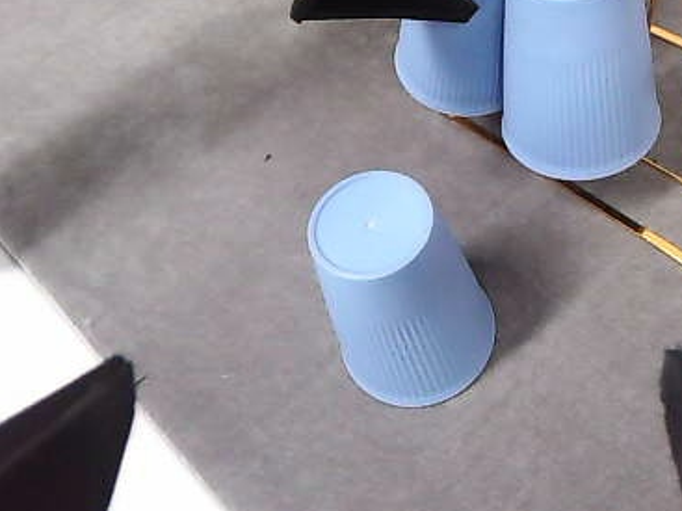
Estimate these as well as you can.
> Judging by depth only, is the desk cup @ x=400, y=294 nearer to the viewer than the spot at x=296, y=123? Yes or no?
Yes.
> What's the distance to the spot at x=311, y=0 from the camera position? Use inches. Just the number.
14.7
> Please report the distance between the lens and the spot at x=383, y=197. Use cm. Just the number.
33.6
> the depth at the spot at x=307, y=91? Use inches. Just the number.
21.9
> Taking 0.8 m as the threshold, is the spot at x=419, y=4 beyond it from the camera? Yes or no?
No.
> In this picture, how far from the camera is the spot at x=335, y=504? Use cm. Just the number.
41.2
